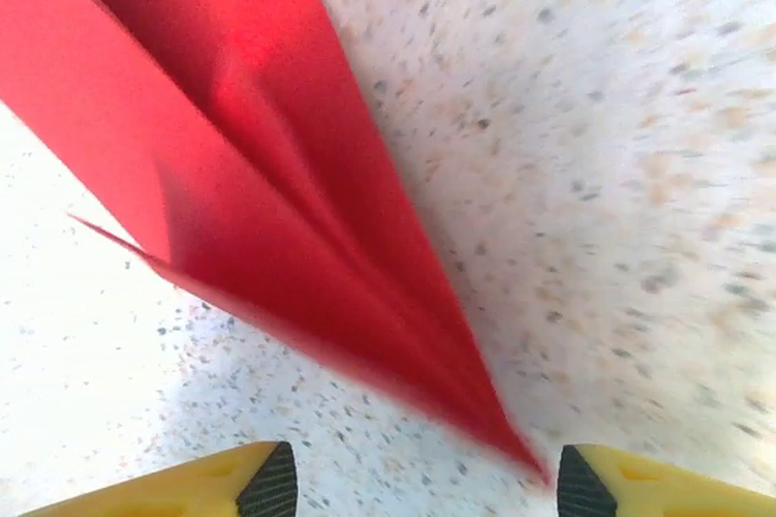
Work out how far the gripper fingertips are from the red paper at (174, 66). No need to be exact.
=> 12 cm
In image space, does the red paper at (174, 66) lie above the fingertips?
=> yes
